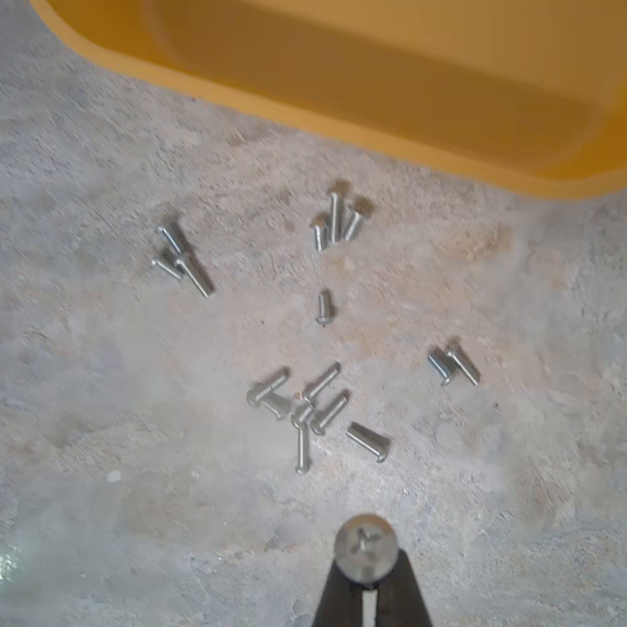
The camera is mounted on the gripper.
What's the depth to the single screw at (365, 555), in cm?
8.5 cm
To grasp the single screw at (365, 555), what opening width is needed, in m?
0.012 m
